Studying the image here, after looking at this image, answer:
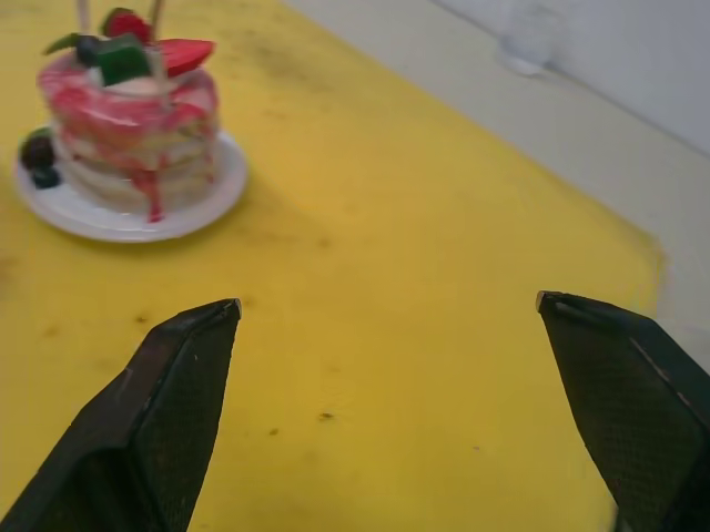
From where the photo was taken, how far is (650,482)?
6.7 centimetres

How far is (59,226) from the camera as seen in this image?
0.218m

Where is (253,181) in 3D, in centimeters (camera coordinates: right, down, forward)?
(-6.8, -5.4, 28.4)

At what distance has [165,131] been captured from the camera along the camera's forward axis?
20.5 cm

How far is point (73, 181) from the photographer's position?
22.5 centimetres

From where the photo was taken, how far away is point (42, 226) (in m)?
0.226

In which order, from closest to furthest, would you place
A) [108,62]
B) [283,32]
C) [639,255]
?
[108,62] → [639,255] → [283,32]

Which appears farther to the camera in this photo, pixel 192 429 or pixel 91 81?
pixel 91 81

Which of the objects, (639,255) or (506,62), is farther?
(506,62)

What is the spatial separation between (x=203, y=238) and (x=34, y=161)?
0.097m

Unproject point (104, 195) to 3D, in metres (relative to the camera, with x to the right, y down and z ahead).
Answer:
(-0.131, -0.035, 0.222)

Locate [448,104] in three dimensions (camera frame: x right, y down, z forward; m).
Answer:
(0.094, -0.162, 0.439)

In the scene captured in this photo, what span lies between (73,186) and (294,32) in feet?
0.964

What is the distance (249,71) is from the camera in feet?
1.202

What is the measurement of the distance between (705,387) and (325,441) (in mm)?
154

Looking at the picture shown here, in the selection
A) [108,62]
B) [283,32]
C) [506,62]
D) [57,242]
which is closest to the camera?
[108,62]

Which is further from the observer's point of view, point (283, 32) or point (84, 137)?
point (283, 32)

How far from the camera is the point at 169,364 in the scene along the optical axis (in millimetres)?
68

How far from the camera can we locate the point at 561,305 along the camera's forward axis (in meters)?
0.090

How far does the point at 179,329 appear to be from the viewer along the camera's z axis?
76mm

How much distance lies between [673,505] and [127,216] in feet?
0.793

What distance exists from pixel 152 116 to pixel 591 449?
0.211 metres

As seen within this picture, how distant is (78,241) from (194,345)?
0.635ft
